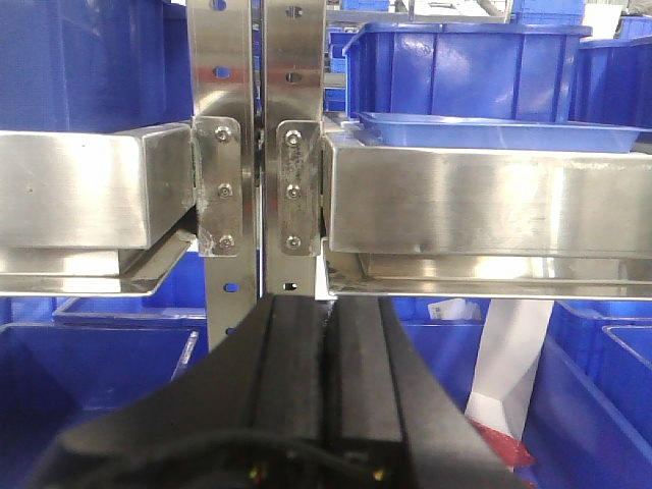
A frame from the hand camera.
<question>What's the z-distance of the spot at pixel 539,364 from the camera? Reply in plain English.</question>
<answer>Estimated at 90.4 centimeters.</answer>
<question>what's the real distance the spot at pixel 383,196 to the spot at pixel 70,106
Reply in plain English.</question>
<answer>Around 29.3 centimeters.</answer>
<question>the depth at the spot at pixel 618,364? Reply in plain English.</question>
<answer>About 82.3 centimeters.</answer>
